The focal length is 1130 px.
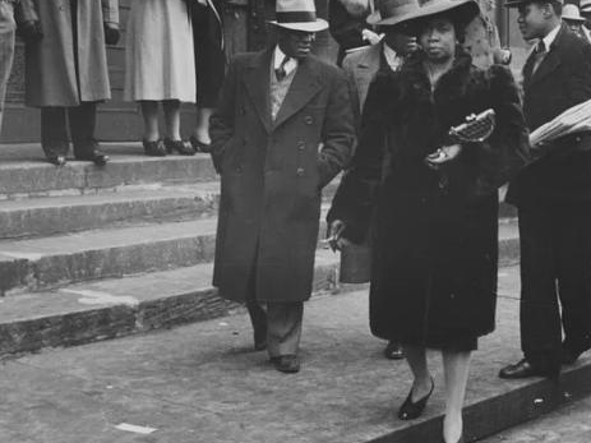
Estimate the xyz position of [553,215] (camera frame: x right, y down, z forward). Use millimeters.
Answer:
(1369, -32, 5912)

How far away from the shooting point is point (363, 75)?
7.43 m

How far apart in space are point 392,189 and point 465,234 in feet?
1.29

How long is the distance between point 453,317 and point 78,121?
4190 mm

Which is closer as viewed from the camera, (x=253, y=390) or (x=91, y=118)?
(x=253, y=390)

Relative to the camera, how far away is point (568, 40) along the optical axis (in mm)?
5951

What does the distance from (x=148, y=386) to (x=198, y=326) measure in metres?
1.35

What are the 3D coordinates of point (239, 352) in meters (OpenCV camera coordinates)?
(-0.30, 0.71, 6.18)

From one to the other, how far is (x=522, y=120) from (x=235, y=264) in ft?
5.71

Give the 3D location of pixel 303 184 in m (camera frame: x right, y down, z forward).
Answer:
(0.04, -0.19, 5.87)

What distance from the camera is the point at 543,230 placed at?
5932 millimetres

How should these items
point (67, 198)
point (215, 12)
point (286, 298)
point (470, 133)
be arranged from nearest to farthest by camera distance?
1. point (470, 133)
2. point (286, 298)
3. point (67, 198)
4. point (215, 12)

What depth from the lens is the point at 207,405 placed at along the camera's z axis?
5194 mm

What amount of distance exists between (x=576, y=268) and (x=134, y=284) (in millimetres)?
2621

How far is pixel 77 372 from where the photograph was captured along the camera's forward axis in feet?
18.5

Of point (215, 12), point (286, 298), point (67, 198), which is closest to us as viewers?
point (286, 298)

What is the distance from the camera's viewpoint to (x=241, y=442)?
4658 mm

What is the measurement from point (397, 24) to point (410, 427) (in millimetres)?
1766

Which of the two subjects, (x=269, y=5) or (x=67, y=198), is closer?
(x=67, y=198)

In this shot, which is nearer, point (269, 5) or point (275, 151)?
point (275, 151)

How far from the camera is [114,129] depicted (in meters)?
10.3

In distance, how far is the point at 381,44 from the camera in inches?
291

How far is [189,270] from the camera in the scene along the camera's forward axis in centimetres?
732
